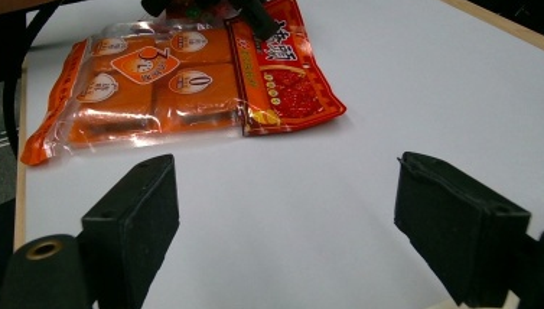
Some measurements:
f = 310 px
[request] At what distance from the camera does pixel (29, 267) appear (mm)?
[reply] 55
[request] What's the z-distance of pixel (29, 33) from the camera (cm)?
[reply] 33.5
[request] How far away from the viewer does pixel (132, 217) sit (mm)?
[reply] 66
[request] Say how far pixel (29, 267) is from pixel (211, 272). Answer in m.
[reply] 0.138
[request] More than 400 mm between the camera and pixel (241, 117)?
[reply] No
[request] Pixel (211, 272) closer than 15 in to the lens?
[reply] Yes
